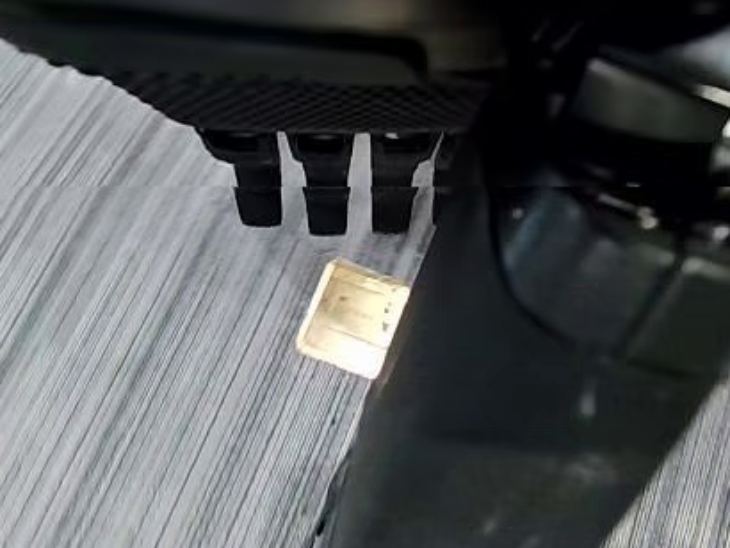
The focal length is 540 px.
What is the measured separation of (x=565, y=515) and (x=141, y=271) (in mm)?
613

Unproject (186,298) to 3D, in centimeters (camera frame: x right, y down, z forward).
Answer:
(-20.0, 2.7, 60.2)

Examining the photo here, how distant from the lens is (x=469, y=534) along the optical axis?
0.066 meters

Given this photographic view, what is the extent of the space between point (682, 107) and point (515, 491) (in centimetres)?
4.4

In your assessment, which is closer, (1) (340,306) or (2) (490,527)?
(2) (490,527)

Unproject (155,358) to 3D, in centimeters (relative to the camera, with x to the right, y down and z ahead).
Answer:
(-22.7, 9.2, 58.2)

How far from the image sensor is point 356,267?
24.48 inches

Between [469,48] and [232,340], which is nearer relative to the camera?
[469,48]

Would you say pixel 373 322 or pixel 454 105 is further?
pixel 373 322

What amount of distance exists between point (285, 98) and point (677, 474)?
664 millimetres

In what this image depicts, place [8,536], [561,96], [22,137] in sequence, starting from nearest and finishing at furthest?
[561,96]
[8,536]
[22,137]

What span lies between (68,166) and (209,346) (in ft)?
0.904

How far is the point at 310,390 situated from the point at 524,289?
550 millimetres

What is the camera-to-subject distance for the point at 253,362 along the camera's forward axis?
0.587 metres

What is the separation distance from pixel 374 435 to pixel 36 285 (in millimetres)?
639

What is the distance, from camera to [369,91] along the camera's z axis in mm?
61

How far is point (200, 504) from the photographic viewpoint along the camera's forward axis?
21.50 inches

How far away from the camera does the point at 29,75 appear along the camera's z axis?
2.195 feet

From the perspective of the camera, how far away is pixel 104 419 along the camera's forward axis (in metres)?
0.563

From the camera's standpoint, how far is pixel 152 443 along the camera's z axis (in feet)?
1.834

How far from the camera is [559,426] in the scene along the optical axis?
55 mm

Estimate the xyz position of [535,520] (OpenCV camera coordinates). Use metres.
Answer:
(0.020, 0.029, 0.061)

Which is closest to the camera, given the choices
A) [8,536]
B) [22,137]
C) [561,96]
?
[561,96]
